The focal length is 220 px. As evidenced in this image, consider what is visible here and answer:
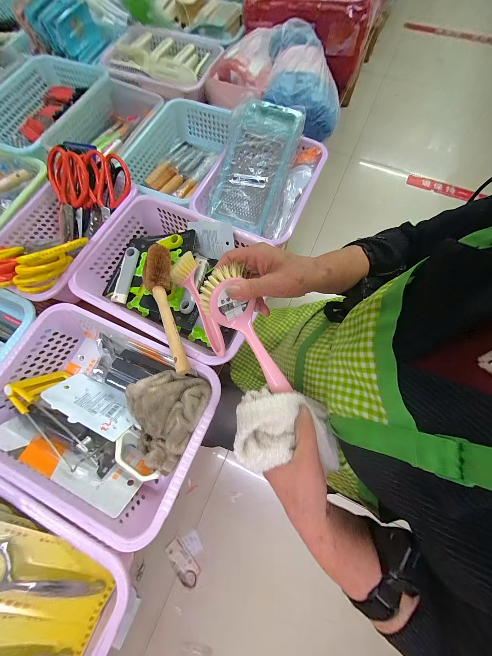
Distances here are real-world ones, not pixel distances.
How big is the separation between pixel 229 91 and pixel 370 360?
778mm

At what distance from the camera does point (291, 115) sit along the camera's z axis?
47.7 centimetres

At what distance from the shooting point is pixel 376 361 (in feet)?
0.628

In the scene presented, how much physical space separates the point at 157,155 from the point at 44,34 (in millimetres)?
502

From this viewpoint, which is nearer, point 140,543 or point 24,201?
point 140,543

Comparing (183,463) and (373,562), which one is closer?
(373,562)

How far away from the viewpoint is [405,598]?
0.208 metres

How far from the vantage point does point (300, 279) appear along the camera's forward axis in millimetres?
250

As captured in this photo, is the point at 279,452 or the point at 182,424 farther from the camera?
the point at 182,424

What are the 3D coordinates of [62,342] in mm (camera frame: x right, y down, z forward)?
(-347, 27, 417)

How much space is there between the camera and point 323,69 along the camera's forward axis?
1.737ft

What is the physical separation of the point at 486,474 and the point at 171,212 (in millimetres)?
552

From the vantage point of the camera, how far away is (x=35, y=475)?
319 millimetres

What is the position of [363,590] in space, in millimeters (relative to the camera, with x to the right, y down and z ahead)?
(112, 249, 210)

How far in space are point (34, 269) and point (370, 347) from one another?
1.609ft

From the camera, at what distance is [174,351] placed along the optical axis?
1.090ft

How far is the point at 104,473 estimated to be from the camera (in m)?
0.343

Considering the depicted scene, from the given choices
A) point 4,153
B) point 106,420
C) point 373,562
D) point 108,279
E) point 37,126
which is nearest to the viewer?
point 373,562

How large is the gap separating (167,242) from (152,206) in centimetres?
8.9

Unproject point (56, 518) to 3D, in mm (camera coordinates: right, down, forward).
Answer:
(-252, 253, 294)

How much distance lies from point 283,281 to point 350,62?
2.701 ft

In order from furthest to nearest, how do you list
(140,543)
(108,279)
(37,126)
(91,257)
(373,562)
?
(37,126) → (108,279) → (91,257) → (140,543) → (373,562)

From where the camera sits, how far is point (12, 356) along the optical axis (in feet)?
1.186
